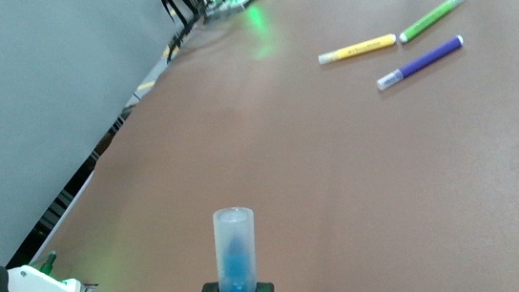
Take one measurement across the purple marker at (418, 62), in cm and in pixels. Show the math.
Real size ≈ 13.3 cm
Endpoints: (377, 86), (462, 39)
Apparent size = √((462 − 377)² + (86 − 39)²) = 97 px
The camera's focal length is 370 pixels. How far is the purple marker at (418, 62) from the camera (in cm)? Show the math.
Depth = focal length × real size ÷ apparent size = 370 × 13.3 ÷ 97 = 50.7 cm
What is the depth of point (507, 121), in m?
0.403
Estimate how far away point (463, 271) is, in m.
0.318
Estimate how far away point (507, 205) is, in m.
0.340
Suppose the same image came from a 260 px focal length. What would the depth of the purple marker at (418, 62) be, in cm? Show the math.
Depth = focal length × real size ÷ apparent size = 260 × 13.3 ÷ 97 = 35.6 cm
